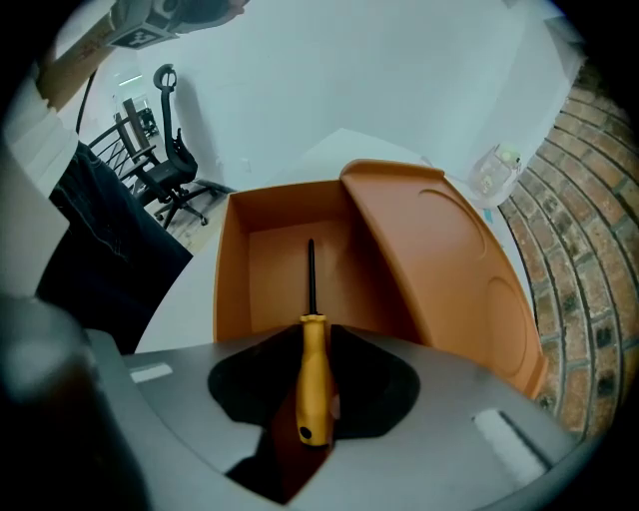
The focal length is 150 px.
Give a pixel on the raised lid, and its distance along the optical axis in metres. (440, 259), 0.085 m
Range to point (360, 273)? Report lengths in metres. 0.142
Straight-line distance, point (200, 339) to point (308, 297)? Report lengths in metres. 0.109
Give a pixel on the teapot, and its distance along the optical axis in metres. no teapot in view
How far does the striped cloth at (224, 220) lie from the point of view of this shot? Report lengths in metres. not in frame
